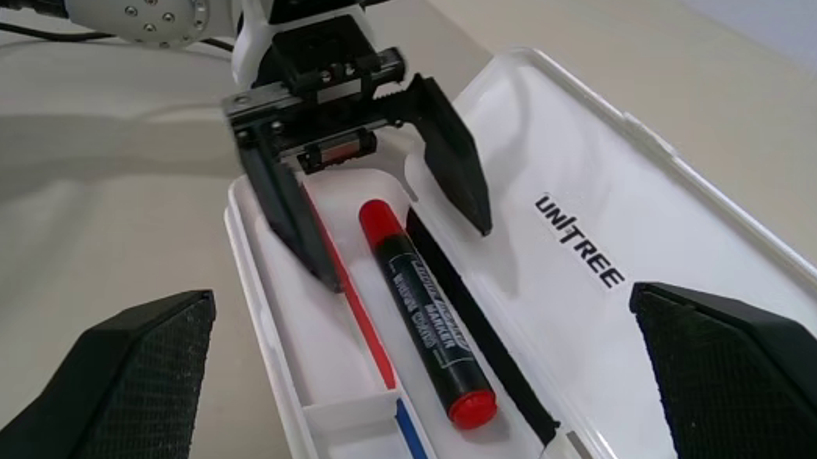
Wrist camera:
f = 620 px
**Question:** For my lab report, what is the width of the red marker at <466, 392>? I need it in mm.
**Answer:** 18 millimeters.

